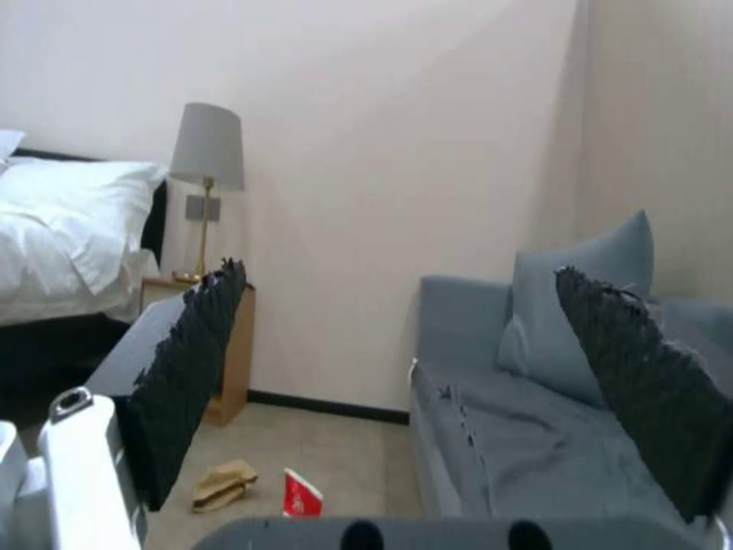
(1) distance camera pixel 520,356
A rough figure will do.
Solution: Looks like 149 cm.
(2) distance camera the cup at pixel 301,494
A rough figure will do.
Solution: Looks like 105 cm.
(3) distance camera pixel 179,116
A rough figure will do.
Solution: Looks like 194 cm.
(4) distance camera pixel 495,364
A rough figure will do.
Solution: Looks like 168 cm.
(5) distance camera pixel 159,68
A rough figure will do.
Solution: Looks like 193 cm.
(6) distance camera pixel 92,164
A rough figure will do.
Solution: Looks like 178 cm.
